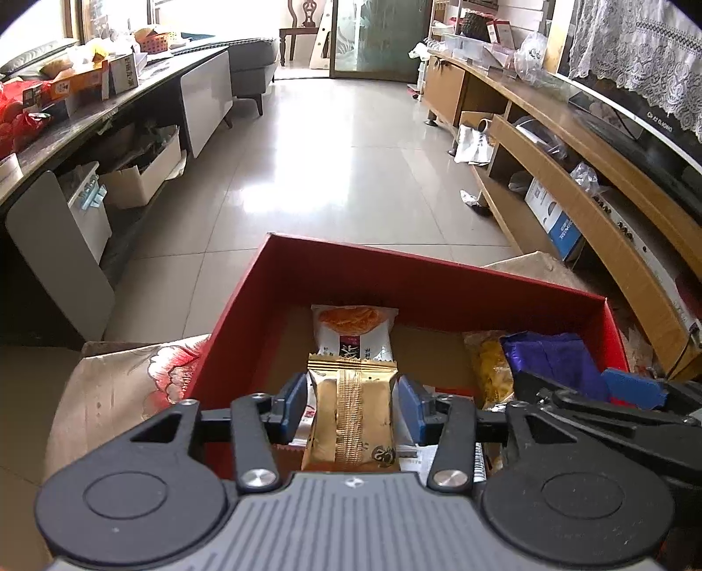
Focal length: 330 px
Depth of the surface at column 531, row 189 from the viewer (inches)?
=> around 27.3 in
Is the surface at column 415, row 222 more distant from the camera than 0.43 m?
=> yes
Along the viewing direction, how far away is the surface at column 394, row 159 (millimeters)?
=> around 1073 mm
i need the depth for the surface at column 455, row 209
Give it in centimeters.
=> around 88.4 cm
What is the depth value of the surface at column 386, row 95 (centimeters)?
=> around 171.7 cm
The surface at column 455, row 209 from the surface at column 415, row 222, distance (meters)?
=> around 0.156 m
